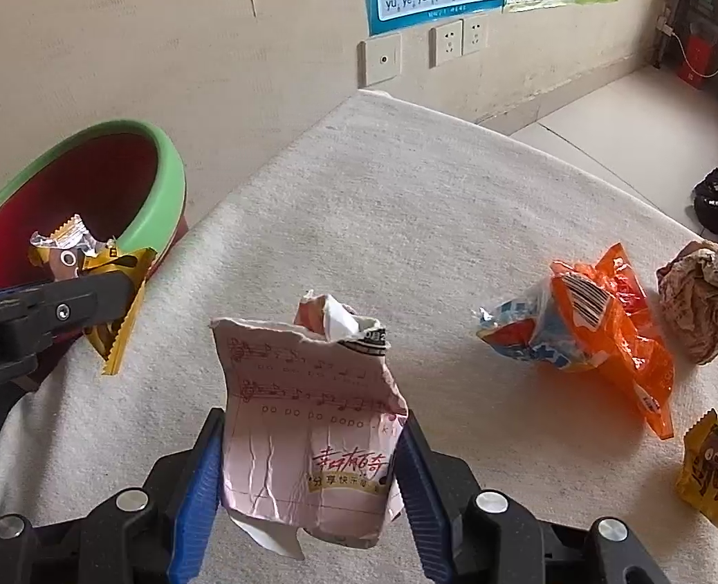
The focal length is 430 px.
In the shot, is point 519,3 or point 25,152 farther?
point 519,3

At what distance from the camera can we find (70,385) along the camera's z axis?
19.6cm

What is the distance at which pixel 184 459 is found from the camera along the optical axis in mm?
87

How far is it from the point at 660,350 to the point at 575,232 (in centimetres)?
11.5

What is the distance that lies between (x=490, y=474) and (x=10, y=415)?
281 millimetres

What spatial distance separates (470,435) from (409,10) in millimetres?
695

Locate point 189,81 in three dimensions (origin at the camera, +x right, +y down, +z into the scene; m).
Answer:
(-0.210, -0.276, 0.470)

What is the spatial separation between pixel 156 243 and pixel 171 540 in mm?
228

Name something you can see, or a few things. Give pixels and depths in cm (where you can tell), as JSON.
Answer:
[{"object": "white tablecloth", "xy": [411, 211], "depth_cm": 28.1}, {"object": "brown crumpled paper", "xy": [709, 301]}, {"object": "crumpled pink packet", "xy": [309, 439], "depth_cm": 10.0}, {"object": "bin", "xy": [164, 176], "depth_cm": 26.7}, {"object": "small yellow snack pack", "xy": [712, 481]}]

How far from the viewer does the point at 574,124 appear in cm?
113.7

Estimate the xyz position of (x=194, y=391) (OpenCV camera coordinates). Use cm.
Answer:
(-8.7, 5.2, 20.8)

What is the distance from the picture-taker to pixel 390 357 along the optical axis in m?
0.220

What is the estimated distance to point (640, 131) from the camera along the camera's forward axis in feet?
3.794

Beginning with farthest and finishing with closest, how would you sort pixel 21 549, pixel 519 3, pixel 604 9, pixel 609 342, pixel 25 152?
pixel 604 9
pixel 519 3
pixel 25 152
pixel 609 342
pixel 21 549

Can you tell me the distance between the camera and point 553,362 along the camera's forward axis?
183 millimetres

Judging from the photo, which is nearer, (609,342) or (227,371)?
(227,371)

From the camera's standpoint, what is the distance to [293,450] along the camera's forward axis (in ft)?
0.325

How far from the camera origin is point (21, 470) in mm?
173
